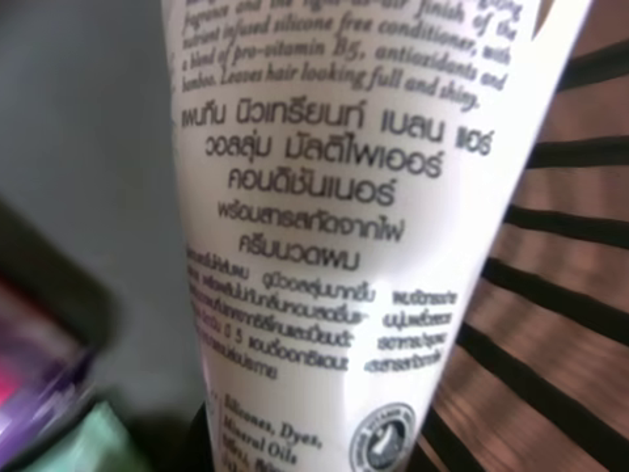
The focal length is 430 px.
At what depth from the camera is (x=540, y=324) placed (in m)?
0.165

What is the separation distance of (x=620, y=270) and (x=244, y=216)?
0.146 m

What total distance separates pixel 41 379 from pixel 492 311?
0.189 m

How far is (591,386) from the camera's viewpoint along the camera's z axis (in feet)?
0.451

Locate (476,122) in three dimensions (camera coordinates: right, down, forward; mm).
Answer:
(19, -13, 52)

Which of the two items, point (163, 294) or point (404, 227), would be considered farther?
point (163, 294)

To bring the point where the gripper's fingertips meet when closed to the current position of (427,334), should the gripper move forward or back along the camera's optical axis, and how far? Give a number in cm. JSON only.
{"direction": "back", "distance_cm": 3.7}

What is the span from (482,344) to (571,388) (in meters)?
0.040

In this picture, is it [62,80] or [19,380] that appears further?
[62,80]

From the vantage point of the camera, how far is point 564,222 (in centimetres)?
17.1

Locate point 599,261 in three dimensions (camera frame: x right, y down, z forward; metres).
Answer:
(0.100, 0.009, 0.155)

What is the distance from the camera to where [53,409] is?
167 mm

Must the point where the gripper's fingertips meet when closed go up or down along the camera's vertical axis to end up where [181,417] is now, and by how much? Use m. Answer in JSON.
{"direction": "down", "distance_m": 0.064}

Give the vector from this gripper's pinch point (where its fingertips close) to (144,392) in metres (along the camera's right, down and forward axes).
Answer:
(-0.083, 0.049, 0.125)

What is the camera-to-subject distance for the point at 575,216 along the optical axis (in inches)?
6.53

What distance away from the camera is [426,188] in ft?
0.170

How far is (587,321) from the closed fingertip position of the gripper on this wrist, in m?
0.115

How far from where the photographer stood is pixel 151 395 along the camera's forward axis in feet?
0.723

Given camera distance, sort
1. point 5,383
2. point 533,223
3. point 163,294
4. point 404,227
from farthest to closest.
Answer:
point 163,294
point 533,223
point 5,383
point 404,227

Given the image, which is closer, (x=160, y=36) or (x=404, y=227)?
(x=404, y=227)

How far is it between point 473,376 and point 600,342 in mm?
47

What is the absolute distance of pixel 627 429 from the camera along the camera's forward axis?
123mm

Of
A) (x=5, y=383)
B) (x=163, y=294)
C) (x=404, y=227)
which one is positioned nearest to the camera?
(x=404, y=227)

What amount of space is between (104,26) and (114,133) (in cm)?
4.8

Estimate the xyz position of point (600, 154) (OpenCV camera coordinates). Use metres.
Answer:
(0.096, -0.027, 0.148)

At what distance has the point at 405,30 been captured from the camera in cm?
4.8

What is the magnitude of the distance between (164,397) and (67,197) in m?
0.115
